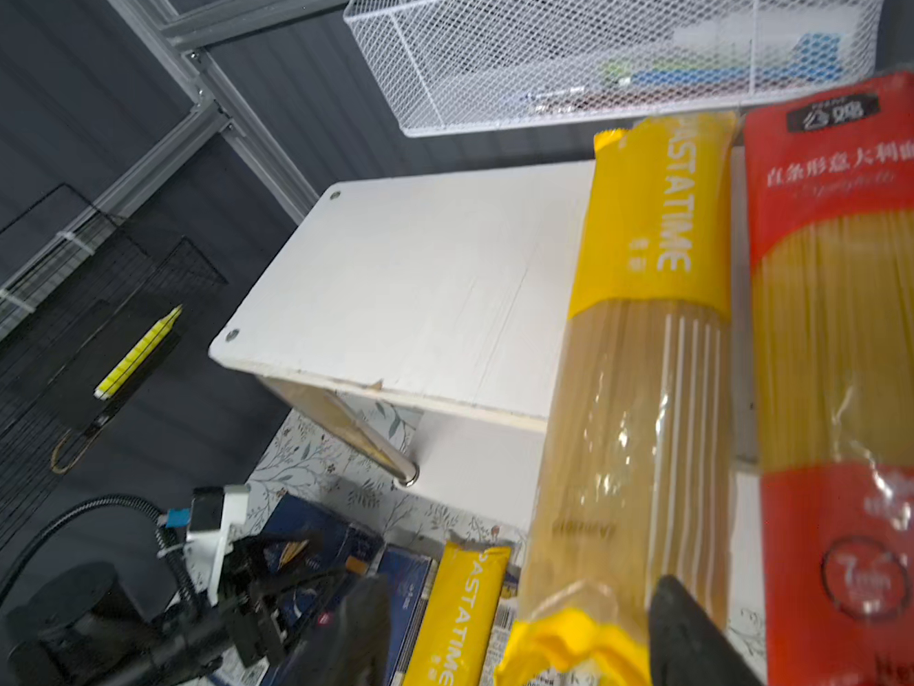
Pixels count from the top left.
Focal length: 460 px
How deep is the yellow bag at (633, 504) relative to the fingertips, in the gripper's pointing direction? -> That'd be 5.9 centimeters.
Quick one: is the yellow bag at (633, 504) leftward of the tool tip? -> no
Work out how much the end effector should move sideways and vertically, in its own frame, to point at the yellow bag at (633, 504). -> The gripper should go 4.2 centimeters right and 3.5 centimeters down.
